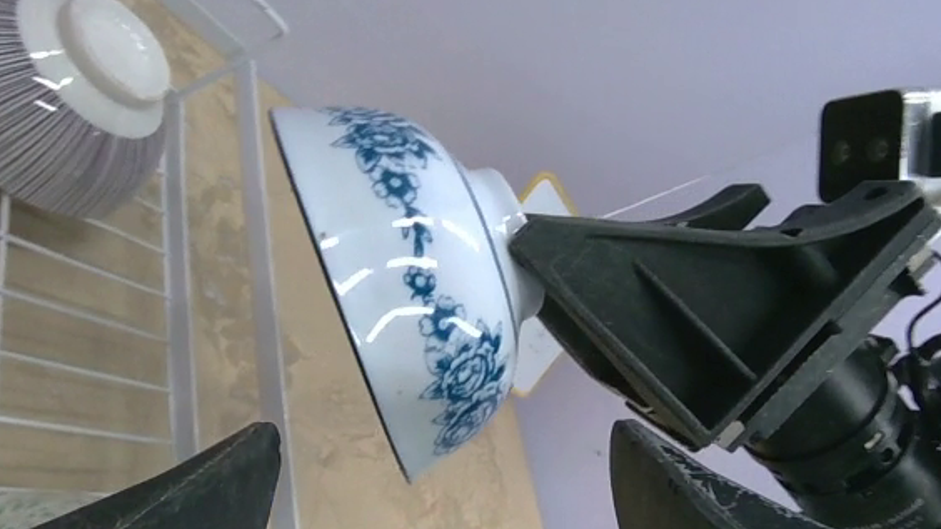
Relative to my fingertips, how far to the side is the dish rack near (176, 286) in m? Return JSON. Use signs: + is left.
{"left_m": 0.150}
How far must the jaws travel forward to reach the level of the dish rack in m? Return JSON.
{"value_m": 0.163}
